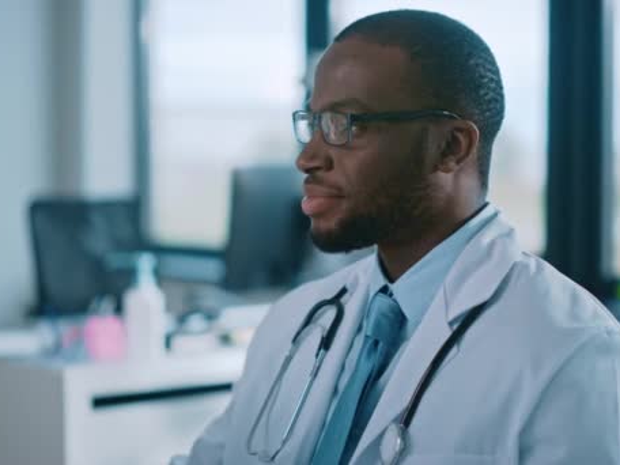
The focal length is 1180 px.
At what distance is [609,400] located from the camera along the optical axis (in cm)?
127

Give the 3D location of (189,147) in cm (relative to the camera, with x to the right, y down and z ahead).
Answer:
(-55, -39, 538)

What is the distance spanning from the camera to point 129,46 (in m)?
5.51

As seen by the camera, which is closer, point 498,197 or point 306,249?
point 306,249

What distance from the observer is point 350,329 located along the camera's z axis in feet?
5.35

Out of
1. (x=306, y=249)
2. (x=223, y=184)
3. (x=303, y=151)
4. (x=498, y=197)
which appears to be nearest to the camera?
(x=303, y=151)

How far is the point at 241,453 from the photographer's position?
166 centimetres

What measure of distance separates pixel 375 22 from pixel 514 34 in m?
2.43

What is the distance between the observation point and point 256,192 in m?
2.98

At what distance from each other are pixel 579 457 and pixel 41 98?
4.55 metres

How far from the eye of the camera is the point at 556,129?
12.1 feet

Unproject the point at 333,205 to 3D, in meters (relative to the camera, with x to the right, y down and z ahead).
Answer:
(0.03, -0.03, 1.50)

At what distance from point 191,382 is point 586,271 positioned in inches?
62.5

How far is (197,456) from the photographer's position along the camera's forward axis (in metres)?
1.78

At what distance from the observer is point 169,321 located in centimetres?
309

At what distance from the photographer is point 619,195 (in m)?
3.62

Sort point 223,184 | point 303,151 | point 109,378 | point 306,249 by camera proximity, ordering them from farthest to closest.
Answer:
point 223,184 > point 306,249 > point 109,378 > point 303,151

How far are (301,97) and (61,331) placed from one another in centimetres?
220

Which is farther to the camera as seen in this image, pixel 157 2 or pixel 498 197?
pixel 157 2

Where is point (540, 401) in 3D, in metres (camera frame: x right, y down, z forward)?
(0.25, 0.18, 1.29)

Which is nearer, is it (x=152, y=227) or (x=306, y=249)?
(x=306, y=249)

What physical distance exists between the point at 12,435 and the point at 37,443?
95mm

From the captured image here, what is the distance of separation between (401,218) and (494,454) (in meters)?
0.33
